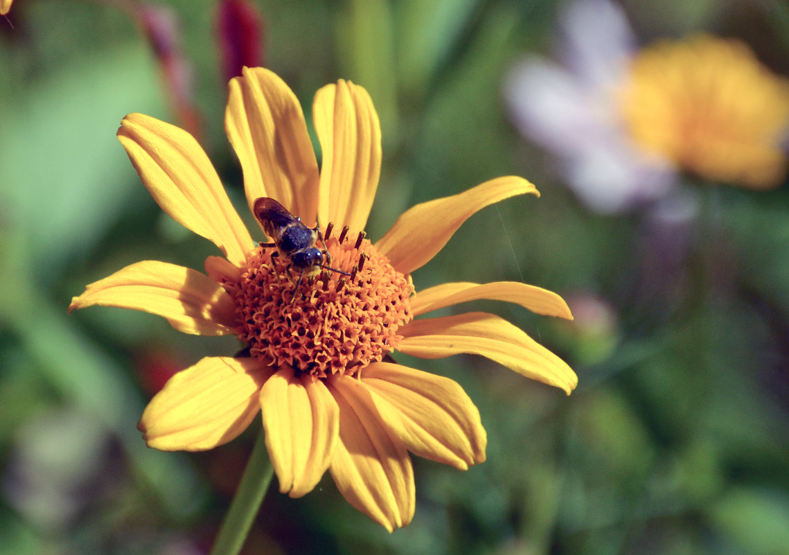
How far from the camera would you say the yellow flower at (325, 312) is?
12.7 centimeters.

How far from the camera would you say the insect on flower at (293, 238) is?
12.4 centimeters.

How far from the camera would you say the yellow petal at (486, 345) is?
12.1 centimeters.

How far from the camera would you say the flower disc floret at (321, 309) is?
12.7 centimeters.

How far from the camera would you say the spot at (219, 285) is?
12.5 centimeters.

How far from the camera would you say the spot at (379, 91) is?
18.4 centimeters.

